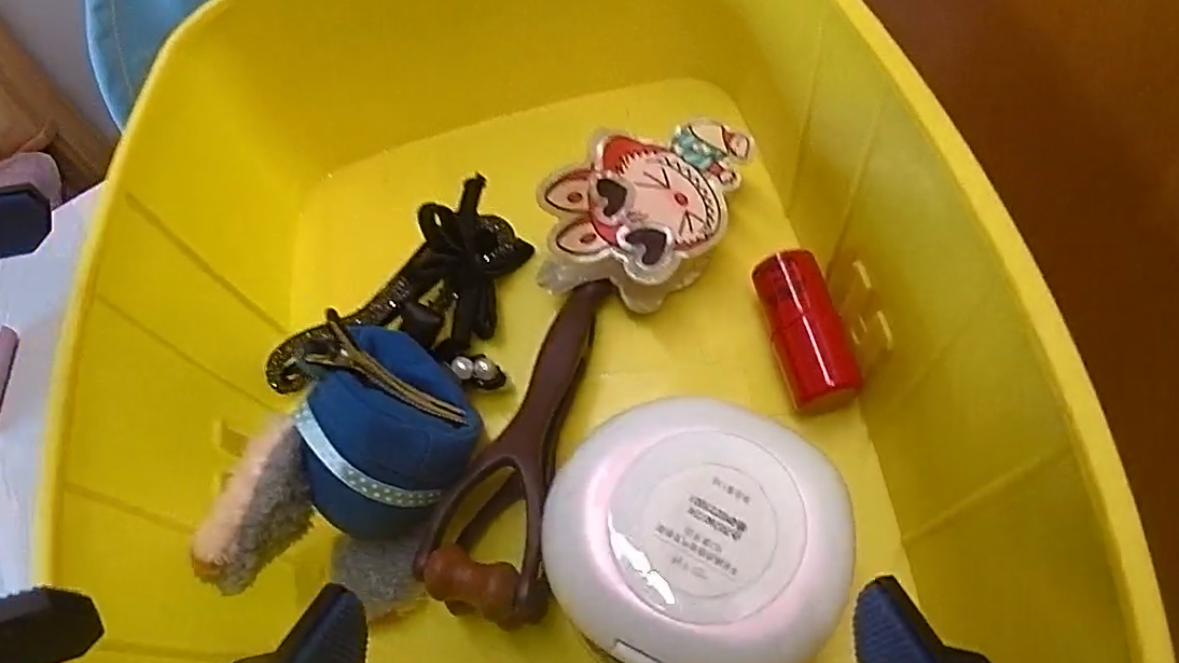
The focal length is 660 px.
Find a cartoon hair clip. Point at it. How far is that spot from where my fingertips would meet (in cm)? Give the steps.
Where the fingertips would meet: pixel (621, 589), depth ≈ 12.9 cm
Cartoon hair clip: pixel (646, 207), depth ≈ 23.1 cm
Ahead = object depth - fingertip depth = 23.1 - 12.9 = 10.2 cm
Right of the fingertips ≈ 1.0 cm
Down from the fingertips ≈ -10.9 cm
Distance = √(ahead² + right² + down²) = √(10.2² + 1.0² + (-10.9)²) = 15.0 cm
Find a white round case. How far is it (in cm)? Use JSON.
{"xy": [701, 532], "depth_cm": 16.4}
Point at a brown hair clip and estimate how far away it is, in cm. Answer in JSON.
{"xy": [531, 424], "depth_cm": 21.1}
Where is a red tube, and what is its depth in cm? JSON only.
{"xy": [808, 330], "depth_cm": 21.6}
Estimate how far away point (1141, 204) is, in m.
0.13
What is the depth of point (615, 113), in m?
0.29
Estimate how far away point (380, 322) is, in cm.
22.9
